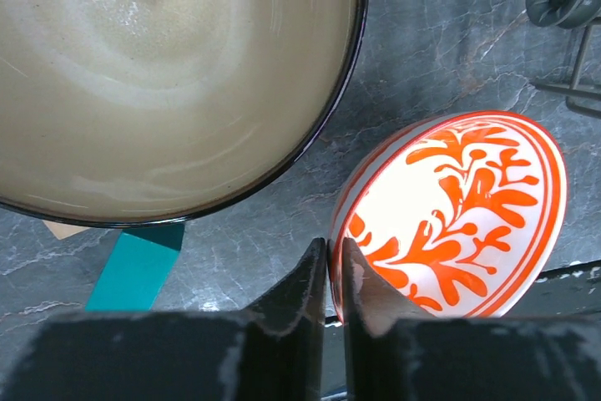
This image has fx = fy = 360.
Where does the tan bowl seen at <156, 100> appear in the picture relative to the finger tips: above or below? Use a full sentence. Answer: In the picture, the tan bowl seen at <156, 100> is above the finger tips.
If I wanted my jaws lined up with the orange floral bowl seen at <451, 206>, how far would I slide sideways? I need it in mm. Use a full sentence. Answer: The sideways correction needed to align the end effector with the orange floral bowl seen at <451, 206> is 62 millimeters to the right.
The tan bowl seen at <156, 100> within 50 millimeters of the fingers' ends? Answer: No.
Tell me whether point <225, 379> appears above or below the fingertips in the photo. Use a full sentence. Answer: In the photo, point <225, 379> is below the fingertips.
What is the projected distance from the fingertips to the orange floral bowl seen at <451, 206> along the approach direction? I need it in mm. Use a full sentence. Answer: In the pointing direction, the distance still to close between the jaws and the orange floral bowl seen at <451, 206> is 37 millimeters.
